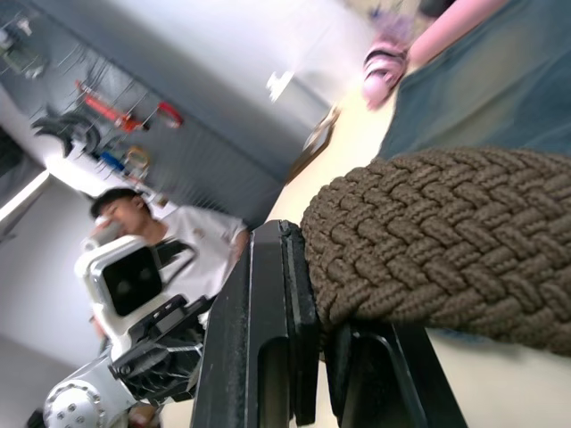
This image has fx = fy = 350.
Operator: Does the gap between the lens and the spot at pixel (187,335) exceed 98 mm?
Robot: yes
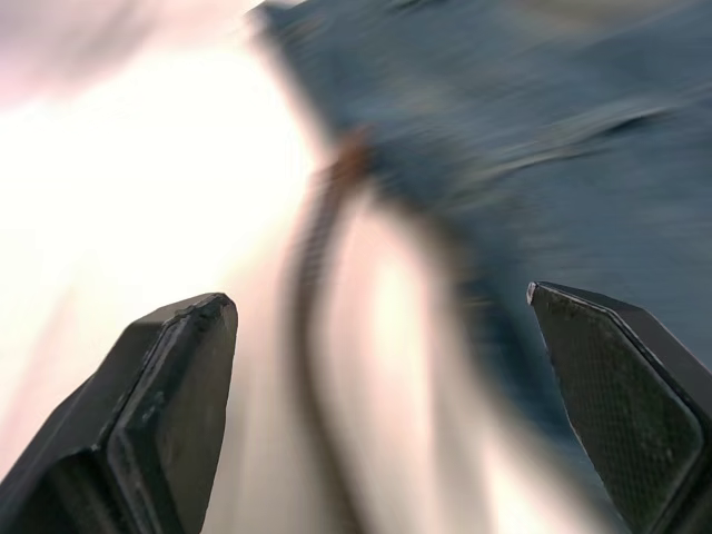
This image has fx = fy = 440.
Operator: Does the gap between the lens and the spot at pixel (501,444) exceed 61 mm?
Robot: yes
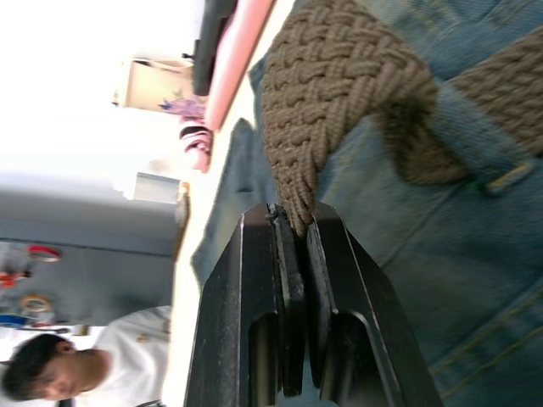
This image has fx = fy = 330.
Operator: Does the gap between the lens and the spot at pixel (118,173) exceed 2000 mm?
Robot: no
